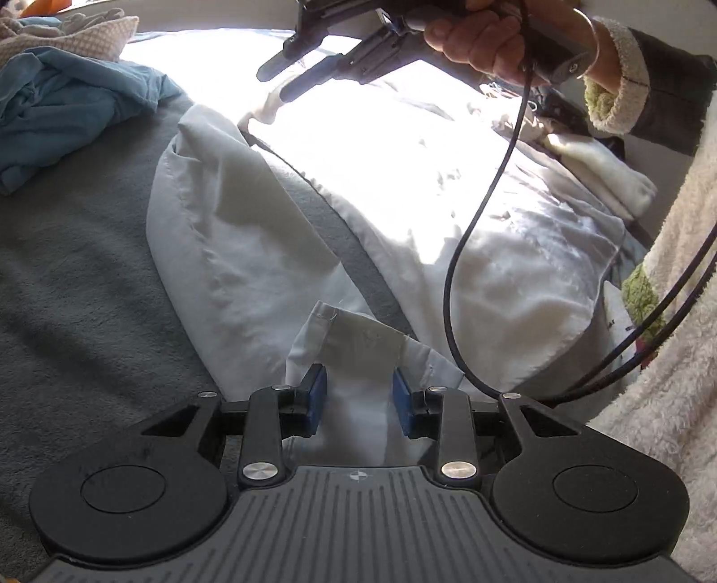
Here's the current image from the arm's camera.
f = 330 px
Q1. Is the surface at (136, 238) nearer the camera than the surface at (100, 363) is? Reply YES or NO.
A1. NO

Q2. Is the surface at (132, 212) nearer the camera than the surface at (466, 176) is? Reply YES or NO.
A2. YES

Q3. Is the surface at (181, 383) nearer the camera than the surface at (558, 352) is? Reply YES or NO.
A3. YES

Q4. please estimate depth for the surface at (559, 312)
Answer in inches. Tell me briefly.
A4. The z-distance from the camera to the surface at (559, 312) is 10.9 inches.

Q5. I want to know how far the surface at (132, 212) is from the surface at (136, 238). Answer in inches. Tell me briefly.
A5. The estimated distance from the surface at (136, 238) to the surface at (132, 212) is 1.1 inches.

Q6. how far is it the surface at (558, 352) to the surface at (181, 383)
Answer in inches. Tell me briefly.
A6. Straight-line distance, the surface at (558, 352) to the surface at (181, 383): 11.2 inches.

